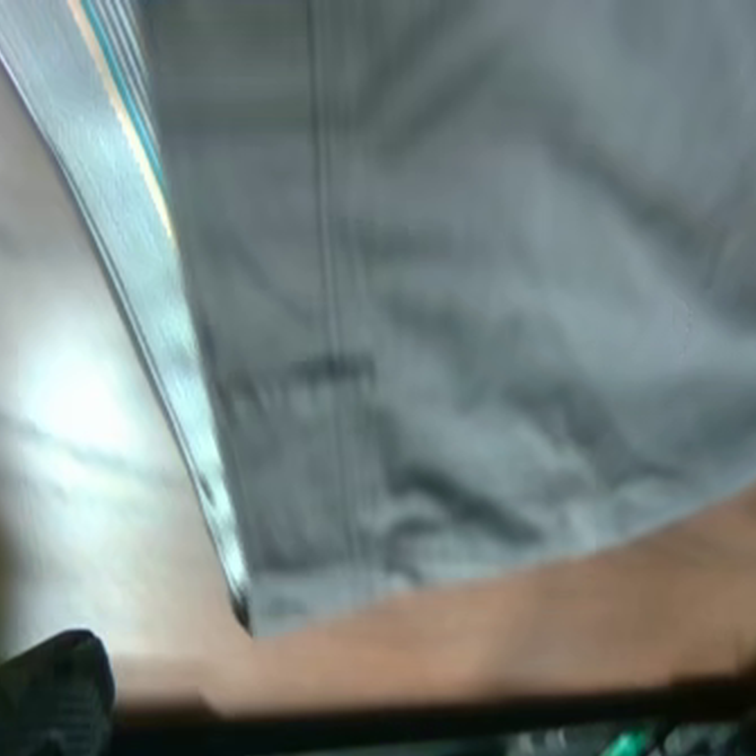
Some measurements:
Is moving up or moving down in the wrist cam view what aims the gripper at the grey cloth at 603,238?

Up.

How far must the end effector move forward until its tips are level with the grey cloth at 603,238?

0.171 m.

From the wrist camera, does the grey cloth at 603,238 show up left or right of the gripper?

Right, I think.

